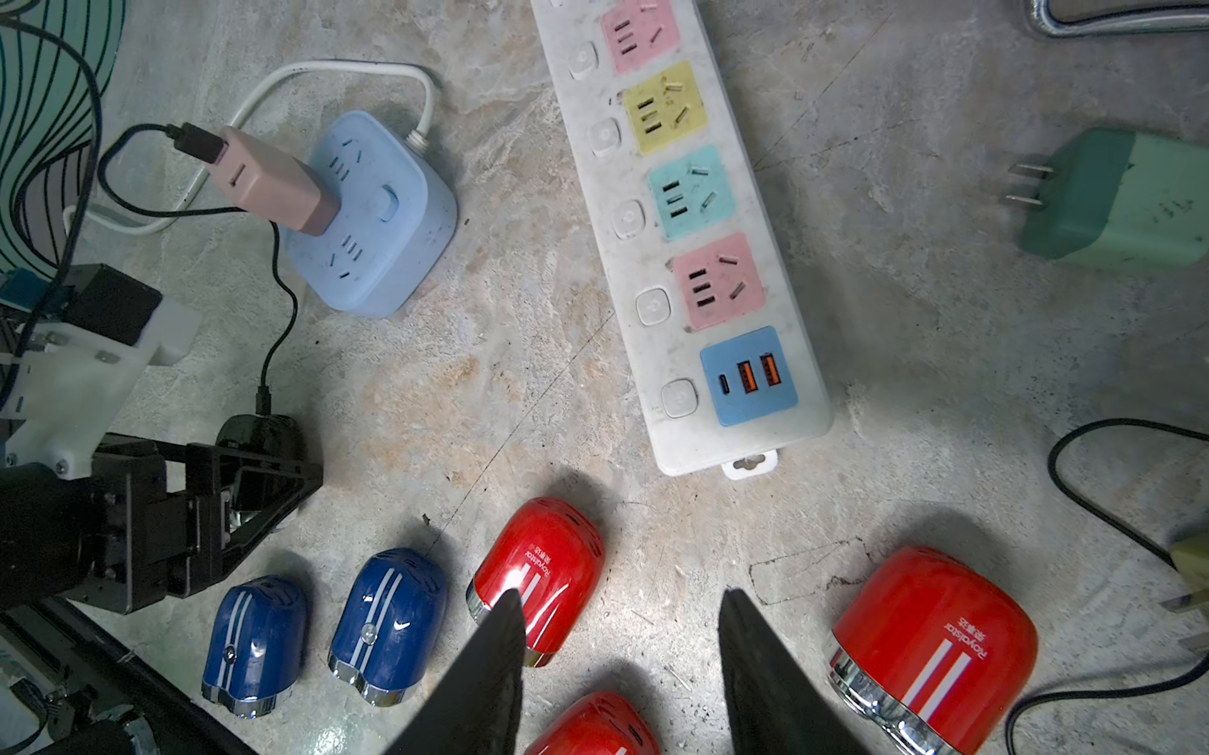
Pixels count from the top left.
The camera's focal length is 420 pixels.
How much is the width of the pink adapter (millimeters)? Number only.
34
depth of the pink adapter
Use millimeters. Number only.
216
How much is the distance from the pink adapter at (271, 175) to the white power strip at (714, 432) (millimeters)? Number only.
251
